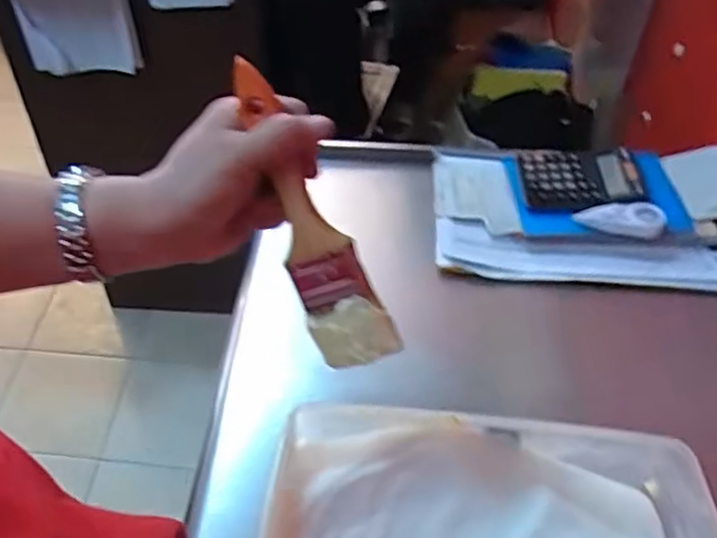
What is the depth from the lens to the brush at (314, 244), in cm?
40.6
